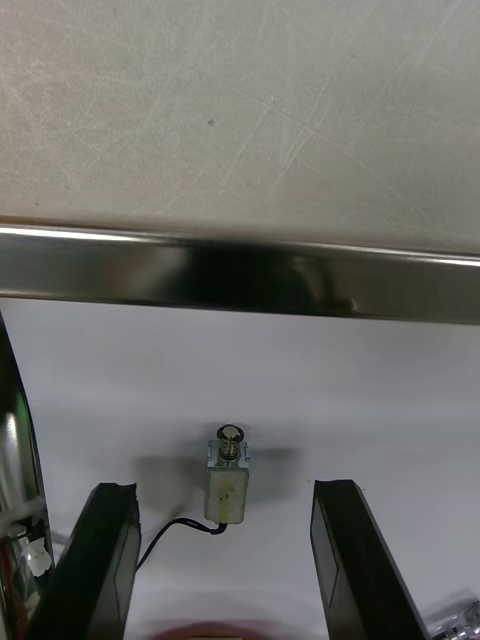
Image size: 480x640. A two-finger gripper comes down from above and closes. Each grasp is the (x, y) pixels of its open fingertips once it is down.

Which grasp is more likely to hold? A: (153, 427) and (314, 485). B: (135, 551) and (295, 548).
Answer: A

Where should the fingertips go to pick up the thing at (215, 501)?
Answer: [[162, 474], [285, 474]]

